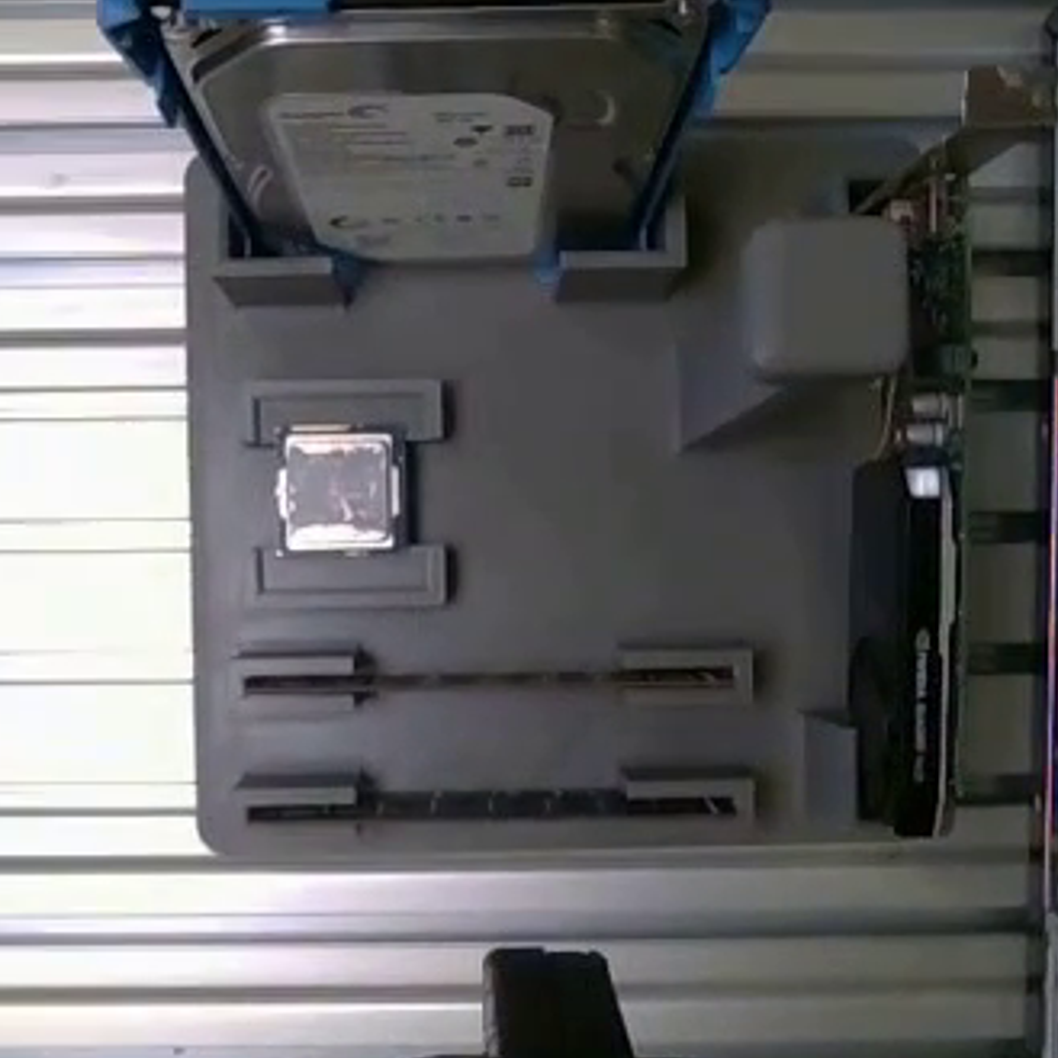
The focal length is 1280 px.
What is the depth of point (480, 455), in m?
0.369
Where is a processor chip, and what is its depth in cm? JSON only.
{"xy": [339, 474], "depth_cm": 35.9}
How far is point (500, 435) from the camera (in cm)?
36.9
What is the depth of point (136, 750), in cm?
37.9
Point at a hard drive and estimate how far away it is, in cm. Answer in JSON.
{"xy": [426, 94], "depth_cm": 24.9}
